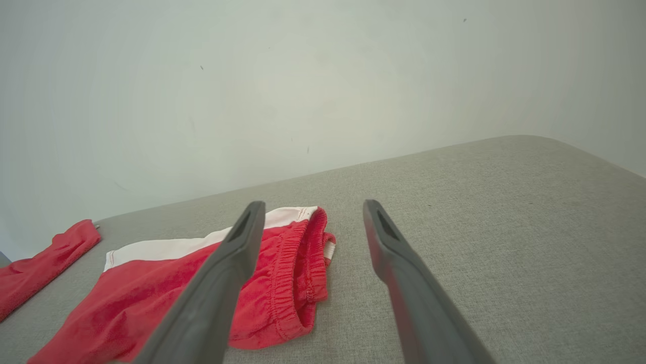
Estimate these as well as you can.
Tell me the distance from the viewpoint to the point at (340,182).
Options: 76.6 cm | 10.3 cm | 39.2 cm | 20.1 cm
39.2 cm

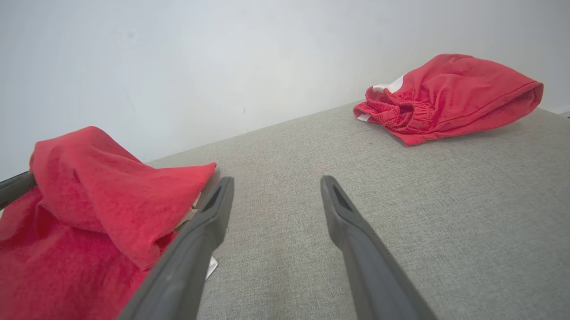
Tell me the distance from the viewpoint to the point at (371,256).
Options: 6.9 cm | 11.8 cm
6.9 cm

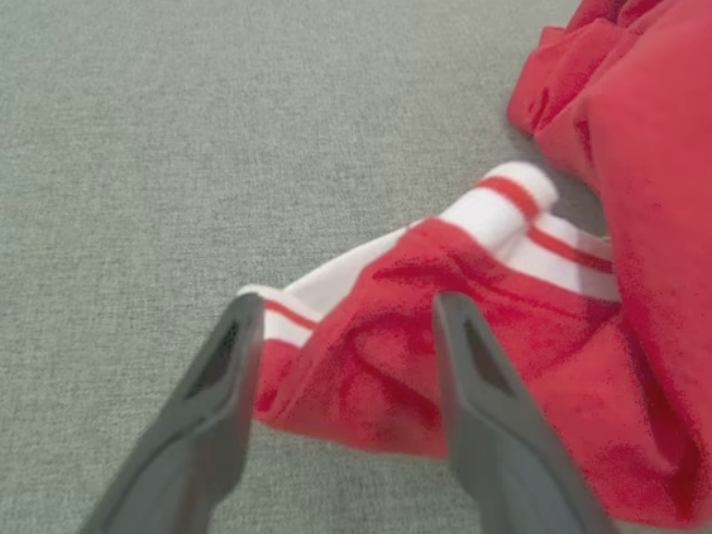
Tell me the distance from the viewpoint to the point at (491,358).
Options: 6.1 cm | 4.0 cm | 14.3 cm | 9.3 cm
9.3 cm

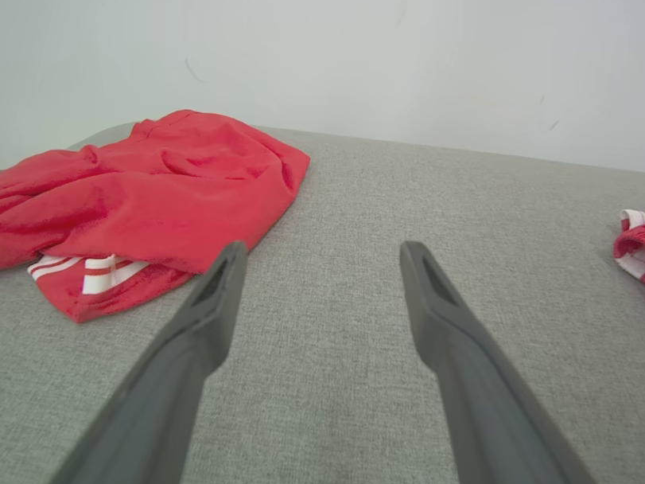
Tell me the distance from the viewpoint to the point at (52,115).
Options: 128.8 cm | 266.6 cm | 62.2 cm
62.2 cm

